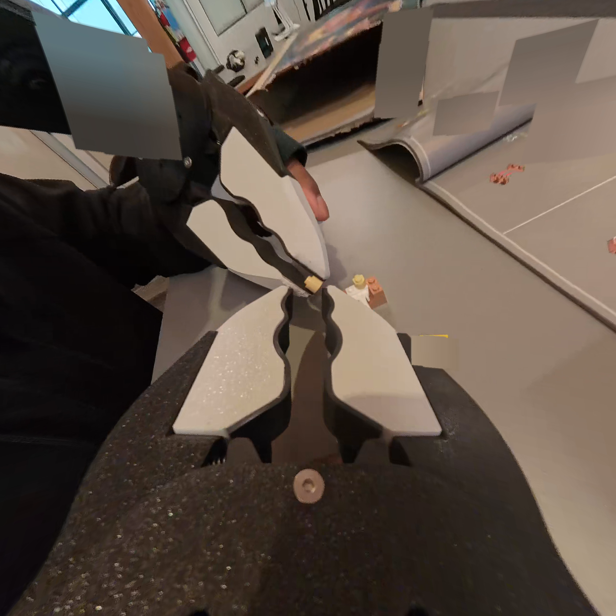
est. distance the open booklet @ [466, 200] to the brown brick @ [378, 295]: 11.1 cm
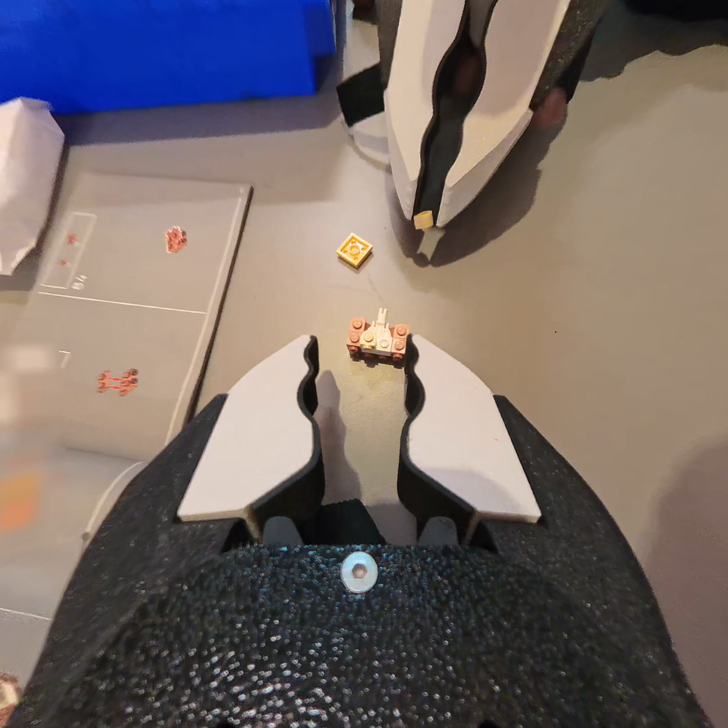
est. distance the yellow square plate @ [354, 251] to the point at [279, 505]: 16.0 cm
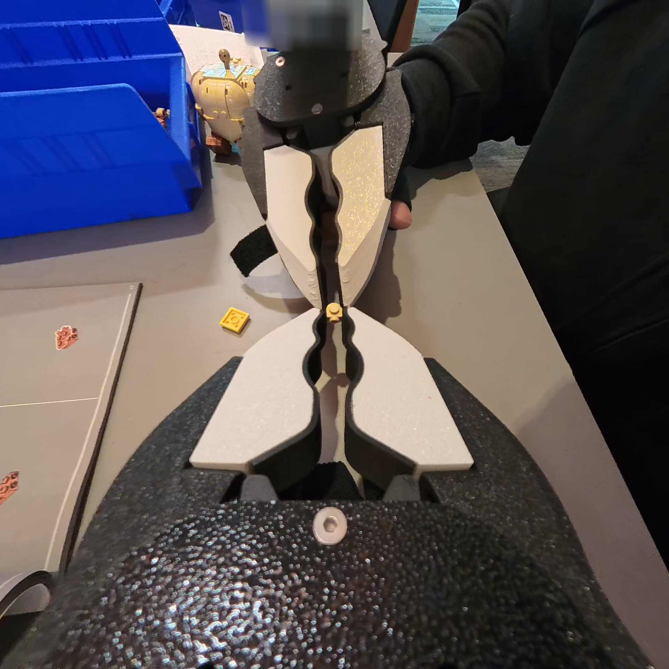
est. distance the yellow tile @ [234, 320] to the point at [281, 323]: 3.5 cm
